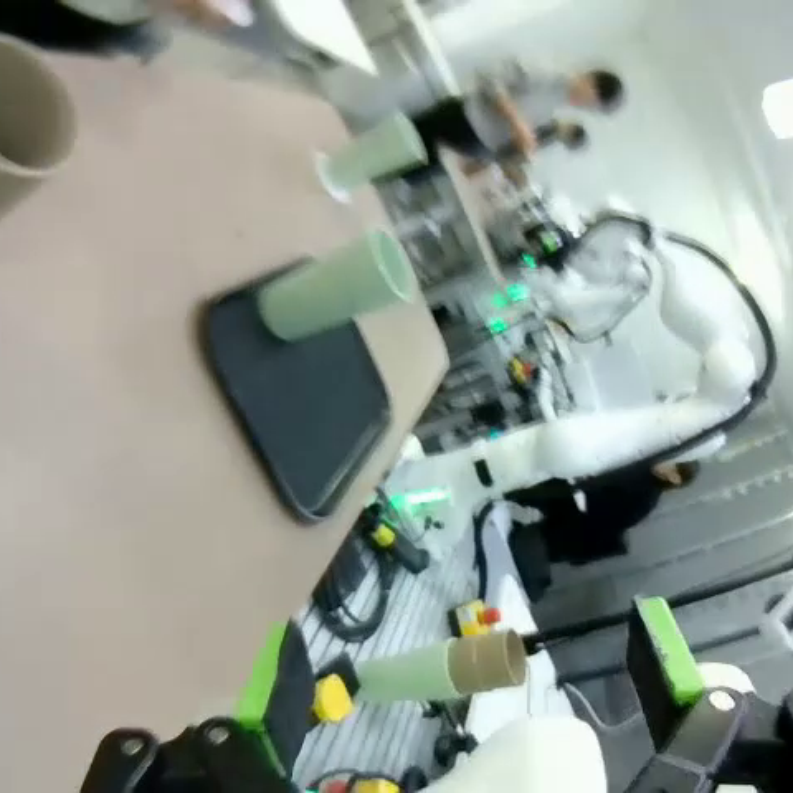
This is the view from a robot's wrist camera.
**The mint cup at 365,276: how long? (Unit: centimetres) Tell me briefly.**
The longest measurement of the mint cup at 365,276 is around 17.7 centimetres.

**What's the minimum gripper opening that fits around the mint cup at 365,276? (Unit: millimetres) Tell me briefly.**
In reality, the mint cup at 365,276 is 75 millimetres wide.

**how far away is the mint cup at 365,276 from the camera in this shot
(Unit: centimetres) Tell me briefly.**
Seen from the camera, the mint cup at 365,276 lies at a depth of 60.3 centimetres.

